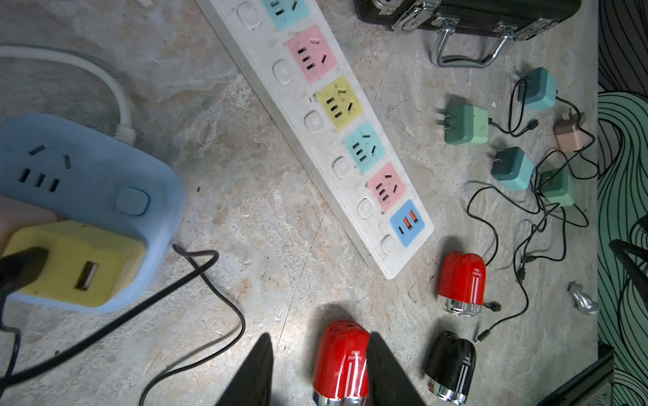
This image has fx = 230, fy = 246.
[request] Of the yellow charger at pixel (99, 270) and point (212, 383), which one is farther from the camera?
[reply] point (212, 383)
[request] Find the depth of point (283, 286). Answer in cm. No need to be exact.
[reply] 21 cm
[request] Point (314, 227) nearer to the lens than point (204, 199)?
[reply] nope
